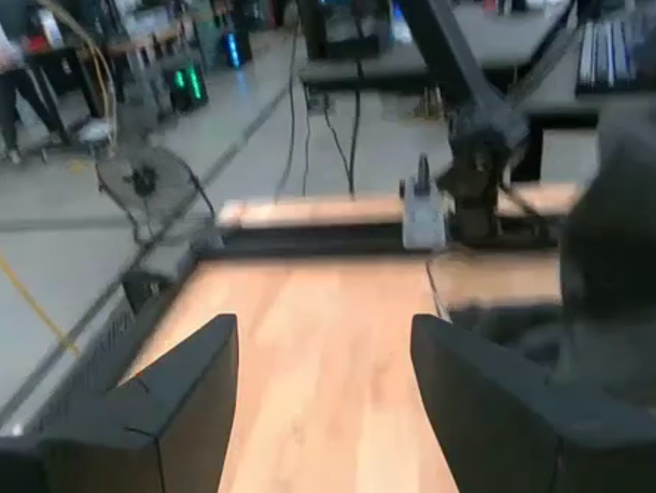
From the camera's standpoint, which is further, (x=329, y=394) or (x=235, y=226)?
(x=235, y=226)

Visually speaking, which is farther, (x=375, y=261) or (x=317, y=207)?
(x=317, y=207)

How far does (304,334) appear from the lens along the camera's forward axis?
1.686 feet

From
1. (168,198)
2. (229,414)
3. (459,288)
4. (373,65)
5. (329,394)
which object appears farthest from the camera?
(168,198)

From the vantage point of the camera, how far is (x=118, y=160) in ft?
8.233

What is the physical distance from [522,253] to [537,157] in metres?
0.419

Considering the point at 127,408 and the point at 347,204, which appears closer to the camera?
the point at 127,408

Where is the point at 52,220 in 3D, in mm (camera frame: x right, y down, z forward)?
(-1948, -183, 3165)

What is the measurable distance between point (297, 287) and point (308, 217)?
165mm

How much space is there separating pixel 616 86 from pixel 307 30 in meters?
0.572

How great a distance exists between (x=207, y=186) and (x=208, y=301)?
2.745m

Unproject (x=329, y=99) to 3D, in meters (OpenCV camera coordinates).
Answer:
(0.000, -0.327, 1.069)

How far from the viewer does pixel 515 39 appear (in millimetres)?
920

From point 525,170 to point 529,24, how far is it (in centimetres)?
30.7

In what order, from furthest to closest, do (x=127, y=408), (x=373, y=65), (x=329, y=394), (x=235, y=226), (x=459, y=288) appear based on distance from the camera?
(x=373, y=65) → (x=235, y=226) → (x=459, y=288) → (x=329, y=394) → (x=127, y=408)

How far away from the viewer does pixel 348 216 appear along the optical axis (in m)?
0.704

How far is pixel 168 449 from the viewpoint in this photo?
0.195 ft

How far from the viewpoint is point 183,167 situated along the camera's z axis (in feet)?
8.354

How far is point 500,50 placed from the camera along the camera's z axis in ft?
2.843

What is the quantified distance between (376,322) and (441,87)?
0.270 meters

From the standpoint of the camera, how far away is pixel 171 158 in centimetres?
250.5

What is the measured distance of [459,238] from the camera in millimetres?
618

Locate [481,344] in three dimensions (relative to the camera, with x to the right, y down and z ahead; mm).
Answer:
(27, 18, 89)
